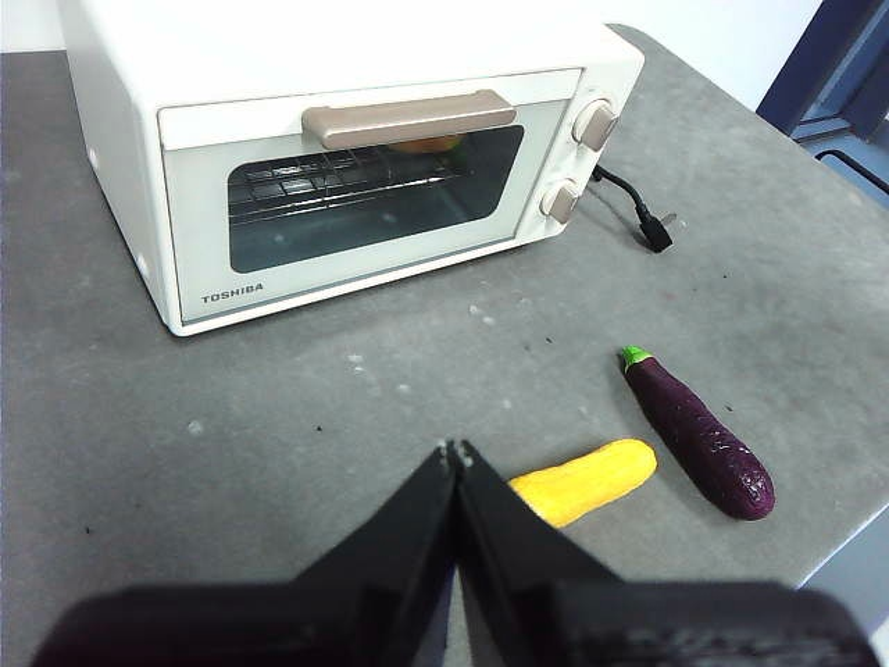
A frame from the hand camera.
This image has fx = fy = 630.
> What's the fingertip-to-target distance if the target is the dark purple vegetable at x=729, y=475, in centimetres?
About 39.2 centimetres straight-line.
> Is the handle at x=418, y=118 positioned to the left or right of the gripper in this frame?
From what I can see, left.
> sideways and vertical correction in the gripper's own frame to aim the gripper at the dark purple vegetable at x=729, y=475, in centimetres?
The gripper should go 19.6 centimetres to the right and 18.3 centimetres down.
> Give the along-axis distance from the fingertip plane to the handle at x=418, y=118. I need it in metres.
Close to 0.284 metres.
